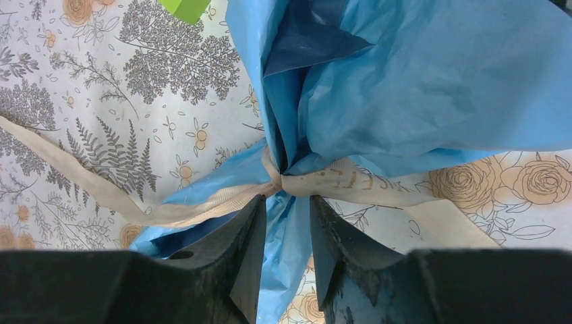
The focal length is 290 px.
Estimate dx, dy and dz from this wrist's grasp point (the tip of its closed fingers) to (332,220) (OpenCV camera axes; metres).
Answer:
(0.016, 0.001, -0.045)

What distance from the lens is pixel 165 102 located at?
254 mm

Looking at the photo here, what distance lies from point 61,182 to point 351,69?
1.102 feet

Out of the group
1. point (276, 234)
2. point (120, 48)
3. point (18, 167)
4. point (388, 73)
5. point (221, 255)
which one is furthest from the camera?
point (18, 167)

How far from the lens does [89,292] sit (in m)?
0.031

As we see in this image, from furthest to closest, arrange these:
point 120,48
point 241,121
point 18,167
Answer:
point 18,167 → point 120,48 → point 241,121

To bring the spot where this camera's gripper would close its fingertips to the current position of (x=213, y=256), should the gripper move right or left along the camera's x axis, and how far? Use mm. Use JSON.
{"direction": "left", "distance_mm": 18}

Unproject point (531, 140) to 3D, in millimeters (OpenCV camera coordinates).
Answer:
(95, -10, 114)

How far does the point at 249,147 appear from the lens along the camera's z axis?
0.231 metres

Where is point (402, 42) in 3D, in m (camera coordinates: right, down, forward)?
(0.049, -0.053, 0.125)

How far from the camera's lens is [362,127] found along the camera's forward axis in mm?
133

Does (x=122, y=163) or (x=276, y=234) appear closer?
(x=276, y=234)

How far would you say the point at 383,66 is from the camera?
5.03 inches

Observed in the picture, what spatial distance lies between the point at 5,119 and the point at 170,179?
239 mm

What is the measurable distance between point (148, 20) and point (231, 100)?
0.357 feet

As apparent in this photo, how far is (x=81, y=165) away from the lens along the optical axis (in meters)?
0.299

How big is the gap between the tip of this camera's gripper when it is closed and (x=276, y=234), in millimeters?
33

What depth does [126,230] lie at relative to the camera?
288 mm

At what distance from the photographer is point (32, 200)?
1.098 ft

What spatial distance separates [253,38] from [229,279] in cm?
9.3

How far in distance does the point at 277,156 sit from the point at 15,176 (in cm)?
37.1

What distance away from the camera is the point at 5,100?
0.331 metres

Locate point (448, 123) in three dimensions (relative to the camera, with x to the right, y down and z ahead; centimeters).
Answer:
(6.6, -1.7, 12.1)

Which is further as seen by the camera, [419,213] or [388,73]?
[419,213]

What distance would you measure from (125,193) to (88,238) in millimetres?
80

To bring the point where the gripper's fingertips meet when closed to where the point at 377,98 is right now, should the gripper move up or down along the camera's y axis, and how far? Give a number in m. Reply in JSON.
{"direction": "up", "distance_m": 0.047}

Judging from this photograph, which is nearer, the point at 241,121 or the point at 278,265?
the point at 278,265
